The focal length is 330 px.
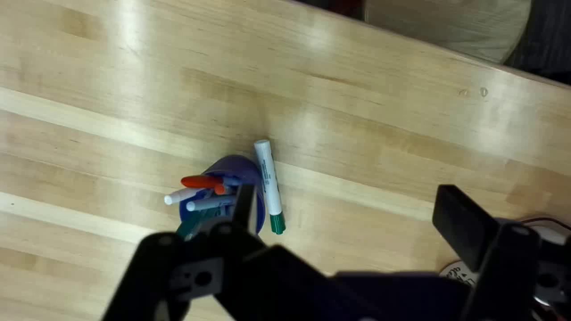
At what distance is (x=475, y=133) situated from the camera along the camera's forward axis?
1.274 ft

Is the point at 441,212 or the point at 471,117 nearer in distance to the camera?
the point at 441,212

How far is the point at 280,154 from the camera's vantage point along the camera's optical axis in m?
0.40

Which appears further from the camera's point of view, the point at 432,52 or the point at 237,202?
the point at 432,52

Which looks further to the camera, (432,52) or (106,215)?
(106,215)

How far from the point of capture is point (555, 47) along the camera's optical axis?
1.11 meters

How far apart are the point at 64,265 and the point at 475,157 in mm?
548

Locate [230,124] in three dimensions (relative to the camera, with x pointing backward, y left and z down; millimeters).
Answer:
(-386, 65, -43)

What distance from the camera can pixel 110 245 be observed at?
43.0 centimetres

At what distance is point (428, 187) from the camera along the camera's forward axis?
40.8 centimetres

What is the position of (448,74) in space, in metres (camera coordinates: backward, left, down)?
(-0.369, -0.183, -0.097)

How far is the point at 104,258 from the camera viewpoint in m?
0.43

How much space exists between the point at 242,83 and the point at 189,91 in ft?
0.20

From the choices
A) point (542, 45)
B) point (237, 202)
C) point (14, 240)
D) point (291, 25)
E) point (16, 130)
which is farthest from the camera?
point (542, 45)

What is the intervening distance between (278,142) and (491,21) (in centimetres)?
48.7

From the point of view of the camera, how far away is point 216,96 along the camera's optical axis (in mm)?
378

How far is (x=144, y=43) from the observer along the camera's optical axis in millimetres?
362

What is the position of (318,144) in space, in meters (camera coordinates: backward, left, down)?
(-0.393, -0.039, -0.019)

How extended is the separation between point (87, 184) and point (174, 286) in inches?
14.73

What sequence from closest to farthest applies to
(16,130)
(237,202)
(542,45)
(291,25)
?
(237,202) < (291,25) < (16,130) < (542,45)

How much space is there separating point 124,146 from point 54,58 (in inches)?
4.74

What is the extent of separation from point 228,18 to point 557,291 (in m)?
0.35

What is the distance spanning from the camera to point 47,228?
1.389 ft
